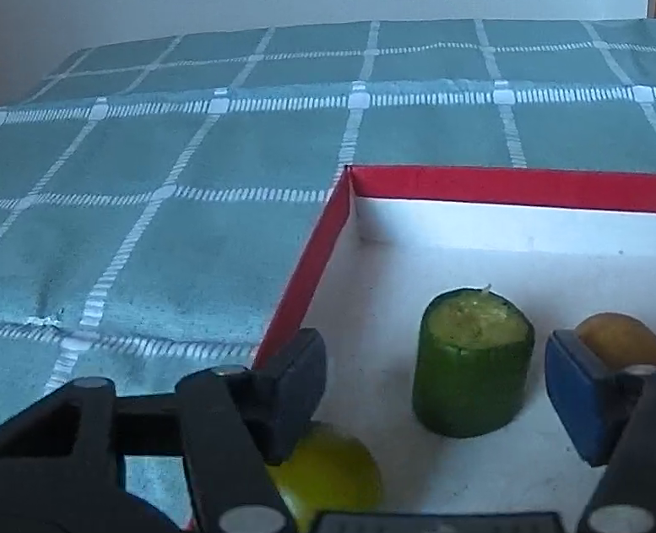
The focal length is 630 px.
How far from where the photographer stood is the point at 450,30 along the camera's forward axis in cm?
48.3

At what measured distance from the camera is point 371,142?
0.336 meters

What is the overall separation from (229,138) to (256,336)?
16.5 cm

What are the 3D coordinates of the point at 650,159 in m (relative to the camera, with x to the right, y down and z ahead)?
(0.168, -0.054, 0.295)

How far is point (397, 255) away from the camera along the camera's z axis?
0.248 meters

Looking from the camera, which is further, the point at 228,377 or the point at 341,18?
the point at 341,18

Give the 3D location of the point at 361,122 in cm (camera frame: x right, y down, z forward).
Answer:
(1.9, -8.3, 35.9)

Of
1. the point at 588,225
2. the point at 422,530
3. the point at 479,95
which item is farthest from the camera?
the point at 479,95

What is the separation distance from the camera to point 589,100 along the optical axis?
357 mm

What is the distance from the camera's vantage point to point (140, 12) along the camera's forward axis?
0.673m

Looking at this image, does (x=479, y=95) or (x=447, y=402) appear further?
(x=479, y=95)

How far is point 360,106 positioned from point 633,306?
0.732 feet

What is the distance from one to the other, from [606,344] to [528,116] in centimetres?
21.4

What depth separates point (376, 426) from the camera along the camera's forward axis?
0.606 feet

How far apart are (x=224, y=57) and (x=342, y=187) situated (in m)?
0.296

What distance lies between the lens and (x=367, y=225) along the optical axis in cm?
25.2

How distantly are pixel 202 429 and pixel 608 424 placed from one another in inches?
2.51

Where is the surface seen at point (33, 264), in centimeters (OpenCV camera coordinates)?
(-13.9, 0.3, 27.4)

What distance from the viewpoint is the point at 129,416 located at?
97 mm

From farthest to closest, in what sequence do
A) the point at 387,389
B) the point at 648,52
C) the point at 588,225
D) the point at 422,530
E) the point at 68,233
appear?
the point at 648,52
the point at 68,233
the point at 588,225
the point at 387,389
the point at 422,530

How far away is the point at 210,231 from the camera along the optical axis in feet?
0.923

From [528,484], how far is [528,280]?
0.088 meters

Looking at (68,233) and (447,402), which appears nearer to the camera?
(447,402)
